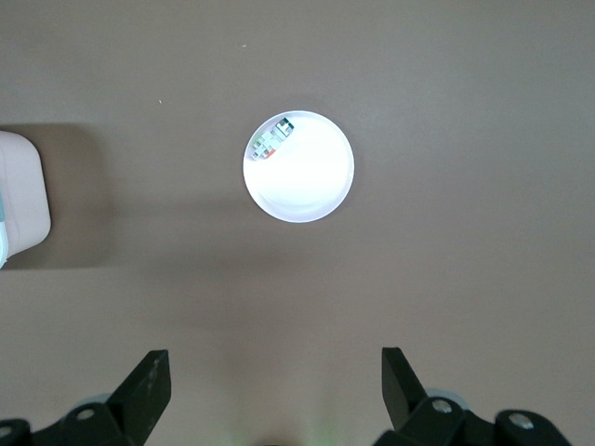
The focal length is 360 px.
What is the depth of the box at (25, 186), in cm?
59.5
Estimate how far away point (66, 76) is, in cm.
59.5
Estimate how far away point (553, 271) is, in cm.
63.8
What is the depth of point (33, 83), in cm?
59.8
